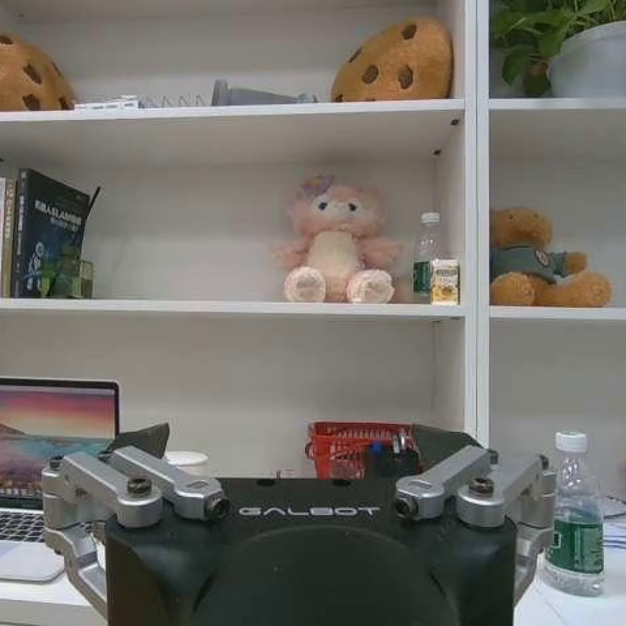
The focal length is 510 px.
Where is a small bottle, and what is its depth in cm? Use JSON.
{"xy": [569, 523], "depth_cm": 58.1}
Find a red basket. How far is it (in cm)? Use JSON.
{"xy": [357, 447], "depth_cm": 88.2}
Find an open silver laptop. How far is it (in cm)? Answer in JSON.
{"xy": [5, 484], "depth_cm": 78.4}
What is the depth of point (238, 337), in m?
1.106
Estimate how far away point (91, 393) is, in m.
0.758
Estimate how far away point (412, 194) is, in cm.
108.4
